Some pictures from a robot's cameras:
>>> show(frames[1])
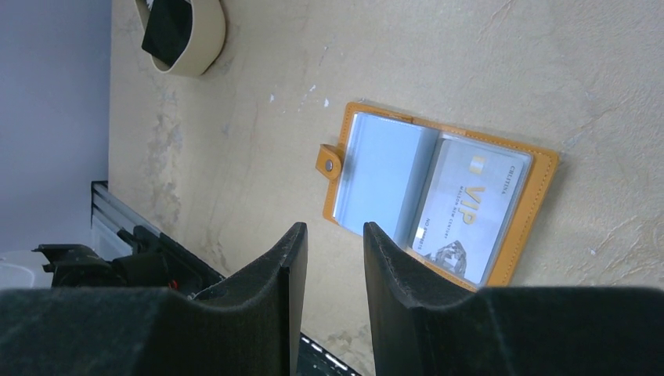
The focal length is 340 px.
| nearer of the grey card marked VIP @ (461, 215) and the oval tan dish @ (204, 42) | The grey card marked VIP. |
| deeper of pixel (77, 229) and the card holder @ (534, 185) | Pixel (77, 229). |
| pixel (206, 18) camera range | 0.347 m. |
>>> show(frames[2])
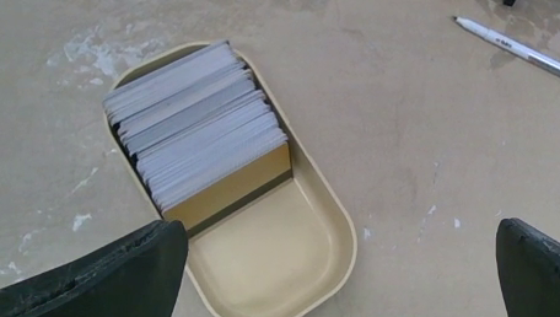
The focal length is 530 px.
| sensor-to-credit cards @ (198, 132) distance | 0.329 m. |
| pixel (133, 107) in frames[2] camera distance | 0.330 m. |
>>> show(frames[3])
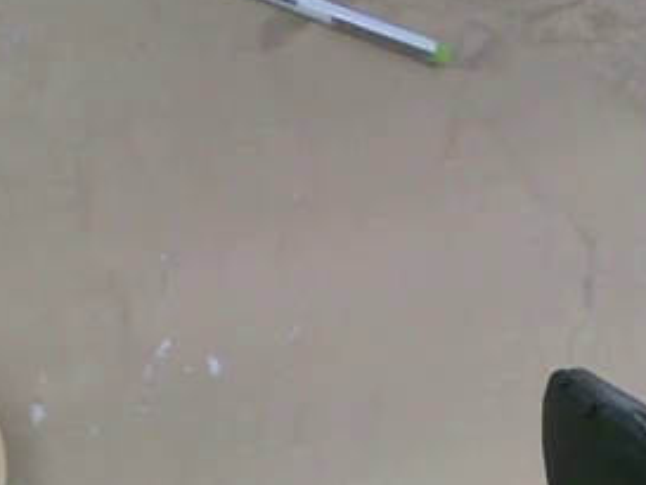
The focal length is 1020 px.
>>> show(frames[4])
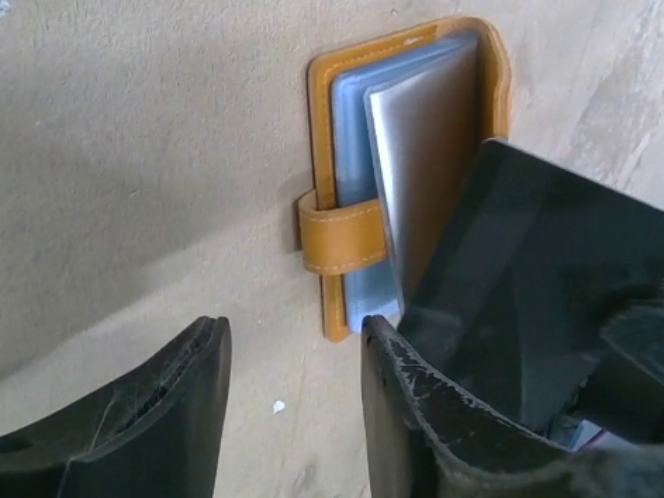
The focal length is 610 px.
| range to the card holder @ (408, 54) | 0.191 m. |
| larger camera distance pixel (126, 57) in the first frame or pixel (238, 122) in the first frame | Pixel (126, 57) in the first frame. |
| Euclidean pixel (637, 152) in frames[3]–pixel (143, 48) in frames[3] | 0.251 m. |
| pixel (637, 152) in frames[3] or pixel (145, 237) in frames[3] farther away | Pixel (637, 152) in frames[3]. |
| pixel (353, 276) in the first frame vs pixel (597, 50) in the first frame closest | Pixel (597, 50) in the first frame. |
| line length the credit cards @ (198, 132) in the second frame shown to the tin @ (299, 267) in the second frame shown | 0.116 m. |
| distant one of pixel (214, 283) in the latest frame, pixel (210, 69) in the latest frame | Pixel (214, 283) in the latest frame. |
